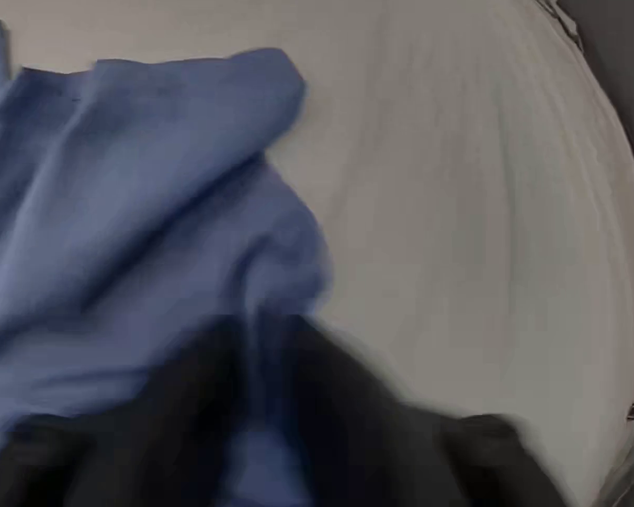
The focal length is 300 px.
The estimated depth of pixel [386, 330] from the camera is 5.2 in.
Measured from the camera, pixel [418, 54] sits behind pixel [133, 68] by 2.8 in.
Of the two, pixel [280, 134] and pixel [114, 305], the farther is pixel [280, 134].
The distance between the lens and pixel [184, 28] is 5.2 in.
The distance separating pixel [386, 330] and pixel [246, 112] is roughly 4.8 in.
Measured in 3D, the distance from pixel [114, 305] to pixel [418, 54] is 9.9 in.
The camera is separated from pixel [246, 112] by 5.0 in.
